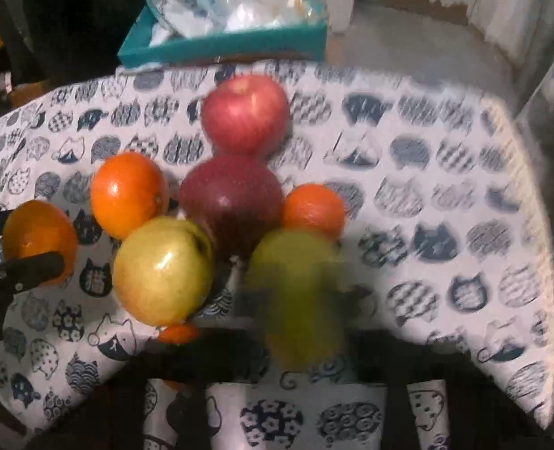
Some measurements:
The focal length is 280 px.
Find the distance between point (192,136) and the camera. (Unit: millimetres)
244 mm
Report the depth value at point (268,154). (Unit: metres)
0.216 m
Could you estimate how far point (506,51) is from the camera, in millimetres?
835 mm
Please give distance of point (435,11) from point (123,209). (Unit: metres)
1.726 m
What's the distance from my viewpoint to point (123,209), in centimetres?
16.6 cm
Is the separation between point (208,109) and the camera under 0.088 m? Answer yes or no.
No
